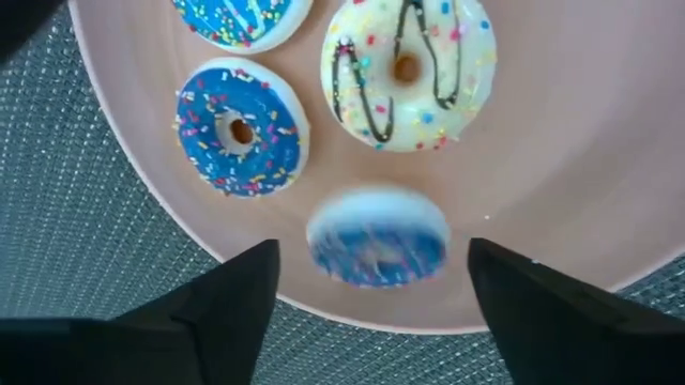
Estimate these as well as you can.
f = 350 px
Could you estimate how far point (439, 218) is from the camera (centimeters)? It's 11.8 cm away.
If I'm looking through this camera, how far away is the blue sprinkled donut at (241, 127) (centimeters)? About 12.4 cm.
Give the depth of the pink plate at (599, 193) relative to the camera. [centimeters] Maybe 10.7 cm.
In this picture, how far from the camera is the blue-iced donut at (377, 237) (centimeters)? 11.3 cm or so.
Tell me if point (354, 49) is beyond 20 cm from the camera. No
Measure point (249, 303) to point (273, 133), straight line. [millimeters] About 54 mm, straight-line.
